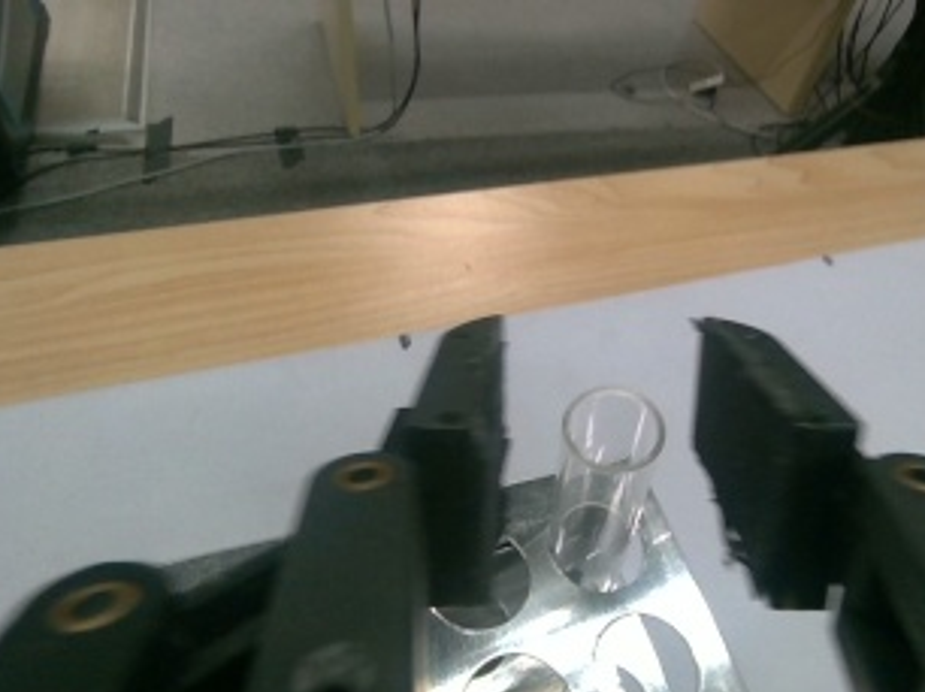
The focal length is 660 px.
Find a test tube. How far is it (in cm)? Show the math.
Position in the image: (612, 424)
Opposite edges: (560, 476), (644, 500)
Size in the image = √((644 - 560)² + (500 - 476)²) = 87 px
Actual size ≈ 1.4 cm
Depth = focal length × actual size / size in the image = 660 × 1.4 / 87 = 10.6 cm
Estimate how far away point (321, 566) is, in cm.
6.0
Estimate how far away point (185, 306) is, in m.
0.265
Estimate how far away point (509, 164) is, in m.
1.478
